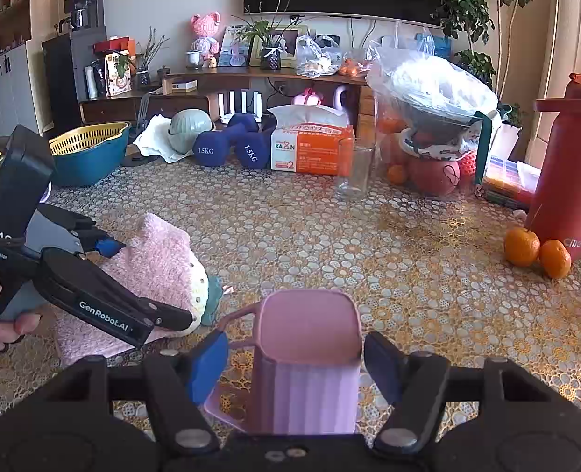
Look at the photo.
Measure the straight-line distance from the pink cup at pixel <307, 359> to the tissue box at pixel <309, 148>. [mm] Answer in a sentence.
The direct distance between the pink cup at pixel <307, 359> and the tissue box at pixel <309, 148> works out to 440 mm.
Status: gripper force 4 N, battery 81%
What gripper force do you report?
My gripper force is 4 N.
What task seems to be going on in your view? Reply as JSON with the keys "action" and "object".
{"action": "wiping or drying with a pink cloth", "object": "white and teal rounded item"}
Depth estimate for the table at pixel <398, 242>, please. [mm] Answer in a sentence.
The table at pixel <398, 242> has a depth from the camera of 408 mm.
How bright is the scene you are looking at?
well lit
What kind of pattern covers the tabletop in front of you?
small rounded pebble-like shapes
